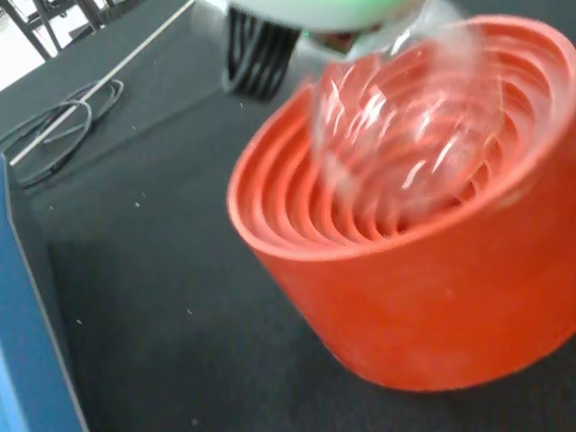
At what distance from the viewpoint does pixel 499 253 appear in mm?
127

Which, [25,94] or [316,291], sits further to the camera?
[25,94]

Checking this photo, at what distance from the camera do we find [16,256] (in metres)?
0.214

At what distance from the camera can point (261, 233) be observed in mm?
160

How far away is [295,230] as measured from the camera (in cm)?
16.6

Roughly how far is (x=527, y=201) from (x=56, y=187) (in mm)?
314

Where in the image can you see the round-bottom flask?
(404, 131)

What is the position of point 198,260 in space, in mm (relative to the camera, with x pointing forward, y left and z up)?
(248, 35, -18)

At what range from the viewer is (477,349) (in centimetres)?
14.1

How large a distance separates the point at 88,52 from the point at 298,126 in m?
0.469

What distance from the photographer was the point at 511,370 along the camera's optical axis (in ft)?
0.481

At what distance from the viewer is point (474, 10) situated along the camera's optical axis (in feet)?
0.973

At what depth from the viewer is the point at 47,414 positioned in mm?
152

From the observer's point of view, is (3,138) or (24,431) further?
(3,138)

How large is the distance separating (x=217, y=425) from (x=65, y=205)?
20.8 centimetres

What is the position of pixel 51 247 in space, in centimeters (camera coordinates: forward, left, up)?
(31.8, 11.8, -1.6)

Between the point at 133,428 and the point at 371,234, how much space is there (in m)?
0.098

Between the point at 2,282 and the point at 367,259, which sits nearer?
the point at 367,259
